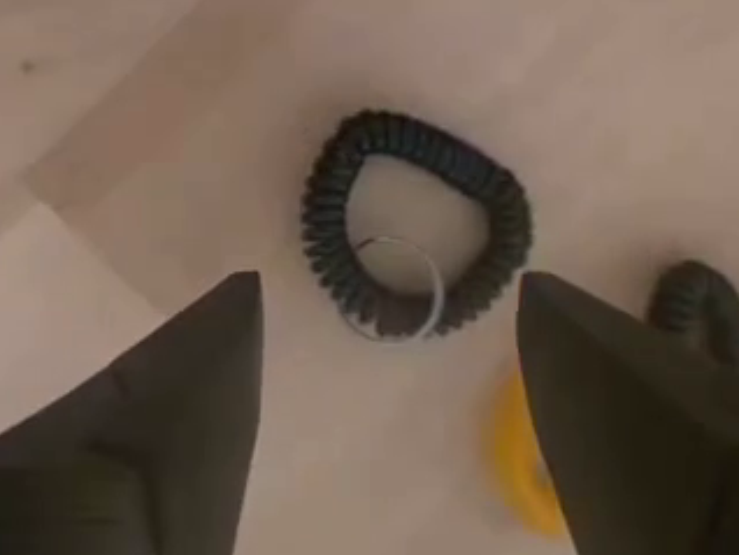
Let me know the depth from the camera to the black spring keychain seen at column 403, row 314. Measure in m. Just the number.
0.166

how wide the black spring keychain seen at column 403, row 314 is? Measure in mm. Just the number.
50

